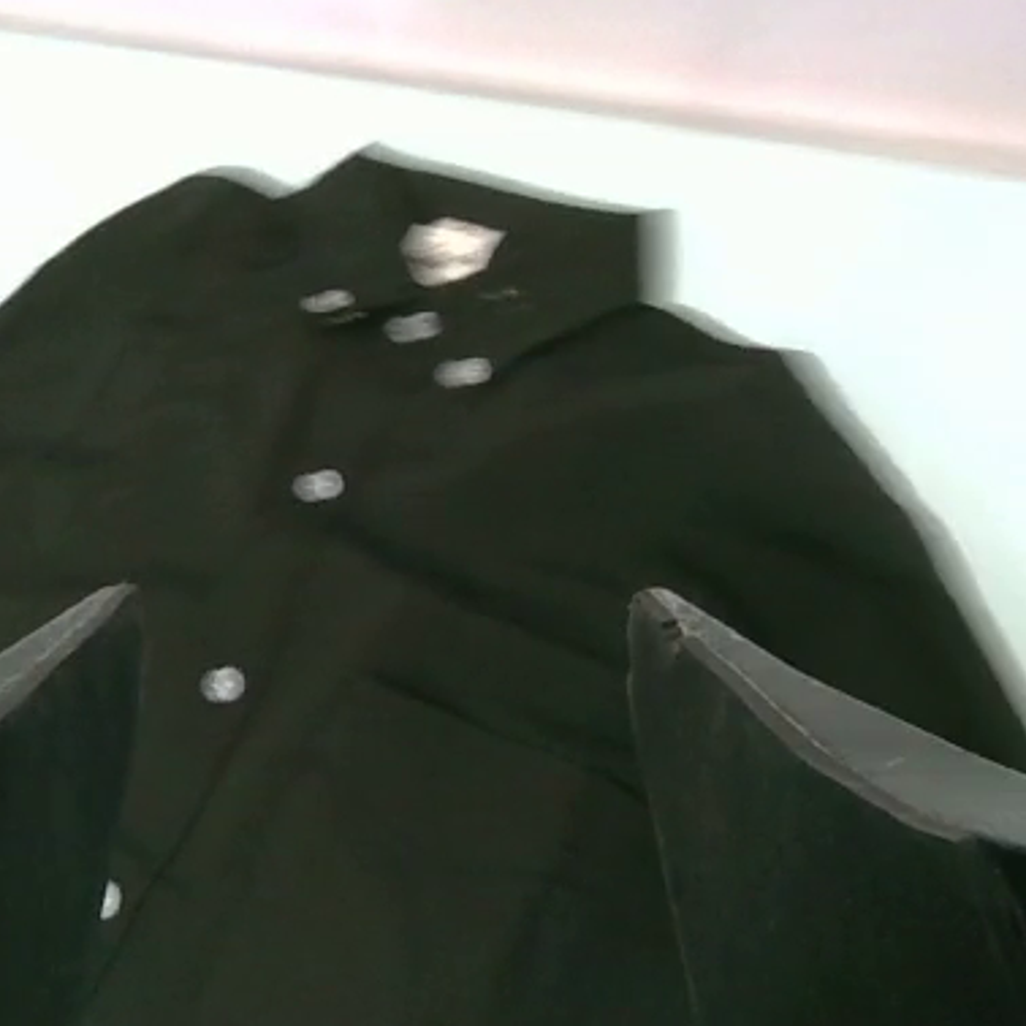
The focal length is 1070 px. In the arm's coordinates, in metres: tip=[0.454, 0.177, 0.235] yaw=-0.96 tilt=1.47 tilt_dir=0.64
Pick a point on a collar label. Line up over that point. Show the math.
Collar label: pixel (449, 248)
Going straight down, the gripper lands at: (580, 897)
Offset right in the image ~ -0.028 m
Offset up in the image ~ 0.263 m
Image right, in the arm's axes = (cos(yaw), sin(yaw)) = (cos(-0.96), sin(-0.96)) = (0.574, -0.819)
Image up, in the arm's axes = (-sin(yaw), cos(yaw)) = (0.819, 0.574)
Move = offset right * image right + offset up * image up = -0.028 * (0.574, -0.819) + 0.263 * (0.819, 0.574) = (0.199, 0.174) m
Goal = tip + move = (0.454, 0.177) + (0.199, 0.174) = (0.653, 0.351) m
Length of the move = sqrt(0.199**2 + 0.174**2) = 0.264 m
Already lined up (within 0.02 m)? 0.264 >= 0.02, so no
